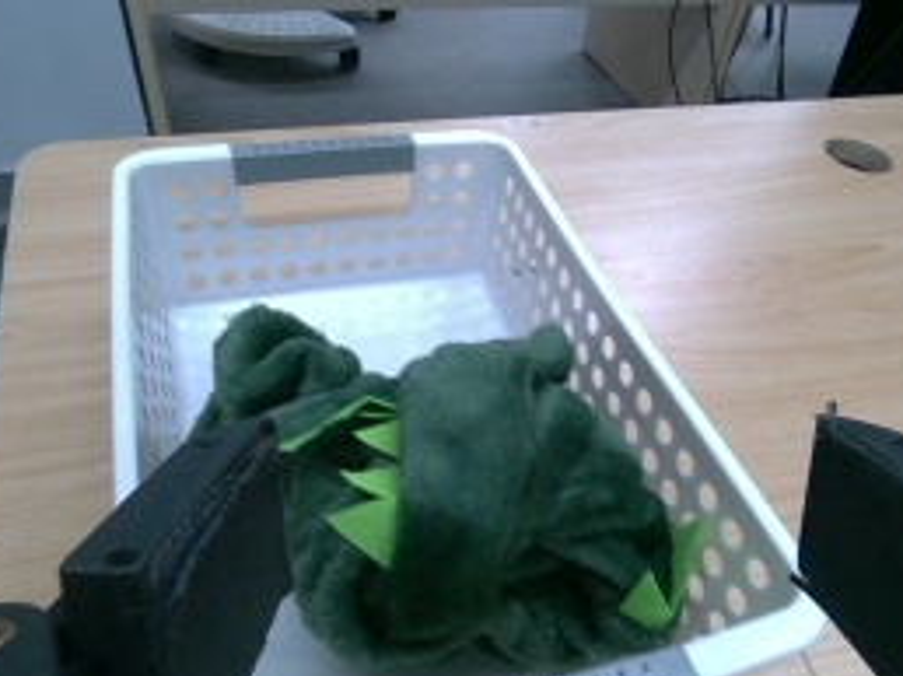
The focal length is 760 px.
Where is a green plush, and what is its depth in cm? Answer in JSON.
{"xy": [477, 534], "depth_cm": 18.7}
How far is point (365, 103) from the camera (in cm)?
176.1
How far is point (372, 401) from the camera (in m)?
0.23
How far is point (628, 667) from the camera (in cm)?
17.8
